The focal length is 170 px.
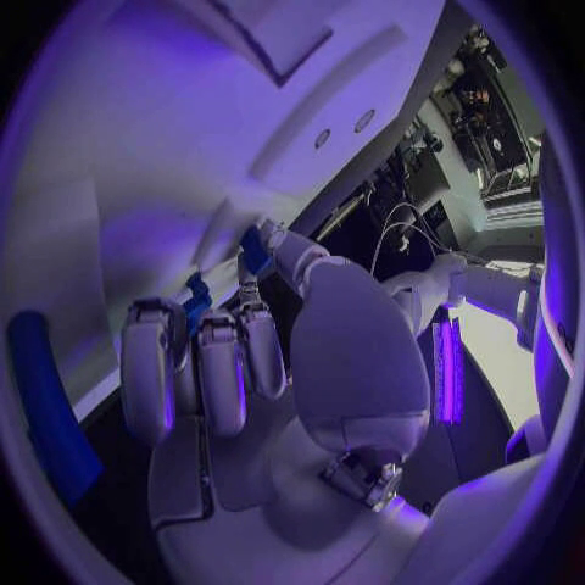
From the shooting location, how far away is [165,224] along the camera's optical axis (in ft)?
0.20

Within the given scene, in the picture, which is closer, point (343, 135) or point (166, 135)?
point (166, 135)

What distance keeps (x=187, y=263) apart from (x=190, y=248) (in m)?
0.01

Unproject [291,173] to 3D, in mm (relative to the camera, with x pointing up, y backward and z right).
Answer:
(64, -99, 3)

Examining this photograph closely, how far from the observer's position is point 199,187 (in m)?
0.06

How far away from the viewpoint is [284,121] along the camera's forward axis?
6.4 cm

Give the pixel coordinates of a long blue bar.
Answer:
(44, 406)

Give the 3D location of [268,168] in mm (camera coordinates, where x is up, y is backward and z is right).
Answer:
(53, -79, -10)

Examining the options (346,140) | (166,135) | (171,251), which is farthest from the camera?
(346,140)

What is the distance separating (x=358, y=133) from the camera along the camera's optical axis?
0.11 metres

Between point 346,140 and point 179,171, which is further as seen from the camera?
point 346,140

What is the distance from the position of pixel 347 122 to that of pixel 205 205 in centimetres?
10.0

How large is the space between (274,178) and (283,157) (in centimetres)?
1.4

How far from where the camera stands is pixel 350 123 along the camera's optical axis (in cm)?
8.7

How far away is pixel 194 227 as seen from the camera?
79 mm

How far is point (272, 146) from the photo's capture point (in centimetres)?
7.2

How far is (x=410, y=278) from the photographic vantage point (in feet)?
0.85

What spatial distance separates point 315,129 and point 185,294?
144mm
